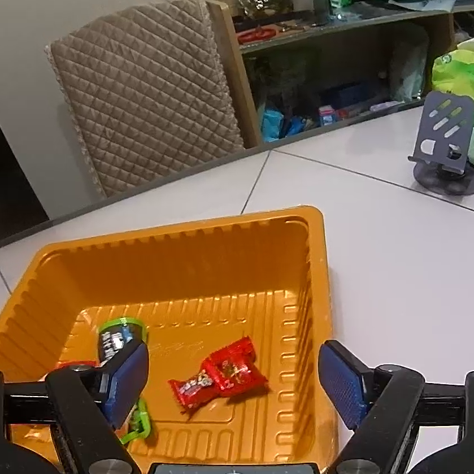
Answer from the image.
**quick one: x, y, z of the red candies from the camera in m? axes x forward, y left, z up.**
(0.297, 0.010, -0.093)

